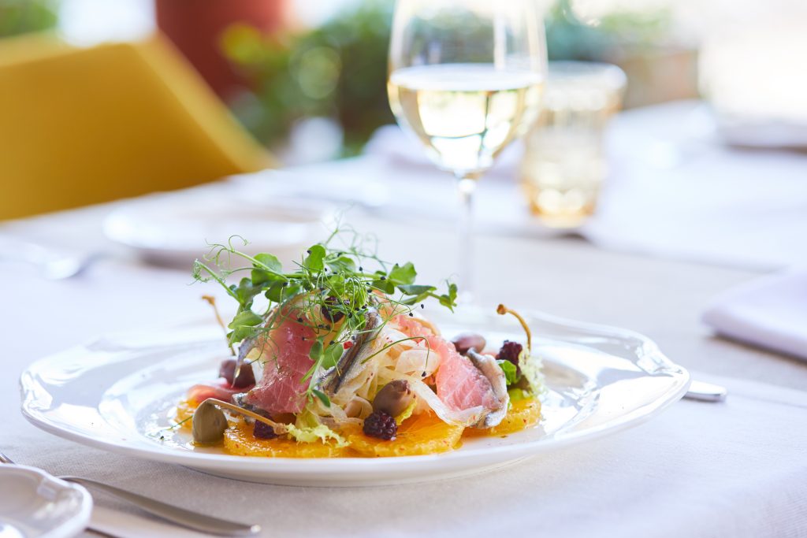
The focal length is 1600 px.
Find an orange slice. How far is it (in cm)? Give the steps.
Location: (275, 446)
Endpoints: (225, 438), (349, 454)
Apparent span = √((349 - 225)² + (454 - 438)²) = 125 px
Physical span ≈ 4.8 cm
Distance = focal length · physical span / apparent span = 1600 · 4.8 / 125 = 61.4 cm
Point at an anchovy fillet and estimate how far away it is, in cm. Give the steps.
Location: (496, 385)
Endpoints: (485, 355), (498, 424)
Apparent span = √((498 - 485)² + (424 - 355)²) = 70 px
Physical span ≈ 2.8 cm
Distance = focal length · physical span / apparent span = 1600 · 2.8 / 70 = 64.0 cm
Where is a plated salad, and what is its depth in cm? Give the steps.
Location: (350, 361)
Endpoints: (228, 344), (541, 387)
Apparent span = √((541 - 228)² + (387 - 344)²) = 316 px
Physical span ≈ 12.6 cm
Distance = focal length · physical span / apparent span = 1600 · 12.6 / 316 = 63.8 cm
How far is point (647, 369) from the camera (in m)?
0.668
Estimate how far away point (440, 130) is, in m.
0.838
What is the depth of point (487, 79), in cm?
83.1
